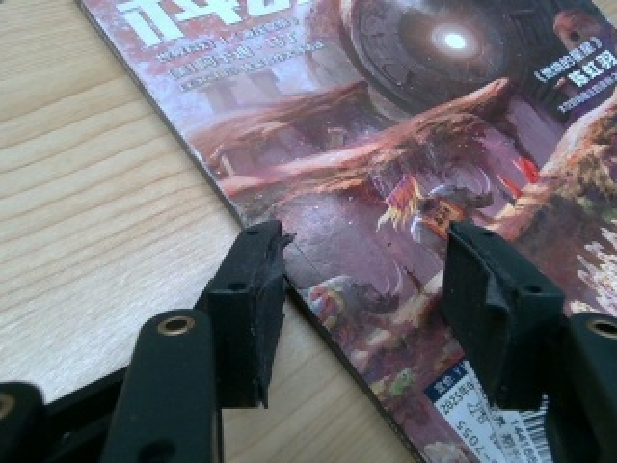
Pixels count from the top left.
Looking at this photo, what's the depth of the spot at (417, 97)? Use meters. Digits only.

0.149

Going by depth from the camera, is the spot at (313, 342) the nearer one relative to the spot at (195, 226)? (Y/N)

Y

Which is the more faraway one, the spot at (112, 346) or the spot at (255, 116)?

spot at (255, 116)

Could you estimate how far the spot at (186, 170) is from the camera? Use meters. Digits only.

0.131

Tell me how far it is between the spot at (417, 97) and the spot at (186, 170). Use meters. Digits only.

0.084

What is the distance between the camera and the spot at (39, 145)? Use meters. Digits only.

0.129

